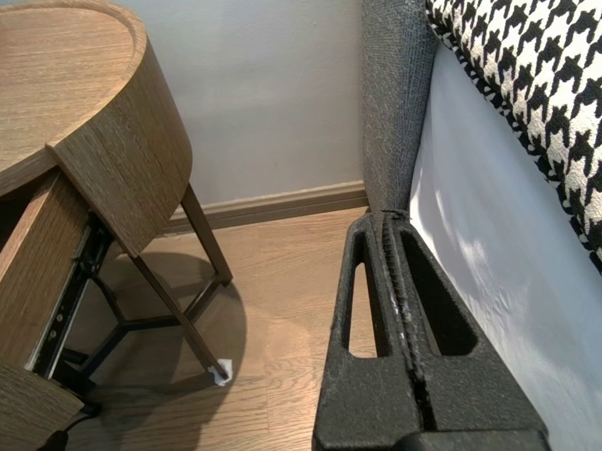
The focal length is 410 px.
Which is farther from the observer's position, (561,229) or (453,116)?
(453,116)

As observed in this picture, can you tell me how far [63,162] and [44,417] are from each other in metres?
0.200

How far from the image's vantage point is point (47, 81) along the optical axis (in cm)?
40.5

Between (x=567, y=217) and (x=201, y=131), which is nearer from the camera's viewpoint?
(x=567, y=217)

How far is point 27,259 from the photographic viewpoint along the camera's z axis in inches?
12.98

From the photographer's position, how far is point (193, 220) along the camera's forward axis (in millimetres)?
811

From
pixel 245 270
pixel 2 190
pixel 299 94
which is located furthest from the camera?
pixel 245 270

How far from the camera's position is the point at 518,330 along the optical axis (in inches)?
13.48

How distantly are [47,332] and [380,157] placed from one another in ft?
1.577

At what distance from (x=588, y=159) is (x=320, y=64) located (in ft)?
1.945

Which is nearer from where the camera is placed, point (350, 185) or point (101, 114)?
point (101, 114)

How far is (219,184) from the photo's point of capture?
988mm

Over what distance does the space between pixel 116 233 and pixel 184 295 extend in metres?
0.635

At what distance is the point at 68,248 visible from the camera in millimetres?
374

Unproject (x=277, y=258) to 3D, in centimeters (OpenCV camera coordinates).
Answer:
(-5.8, 8.4, 104.2)

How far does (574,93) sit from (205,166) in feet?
2.672

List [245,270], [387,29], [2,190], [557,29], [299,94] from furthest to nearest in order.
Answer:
[245,270] > [299,94] > [387,29] > [2,190] > [557,29]

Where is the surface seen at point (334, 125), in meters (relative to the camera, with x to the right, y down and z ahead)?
(0.072, -0.210, 0.850)

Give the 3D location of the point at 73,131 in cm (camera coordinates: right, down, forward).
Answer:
(-18.1, -7.5, 32.6)

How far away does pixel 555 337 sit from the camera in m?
0.290

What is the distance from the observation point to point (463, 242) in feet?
1.365

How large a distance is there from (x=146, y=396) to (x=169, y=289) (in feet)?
0.864

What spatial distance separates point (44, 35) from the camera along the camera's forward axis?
1.559 ft
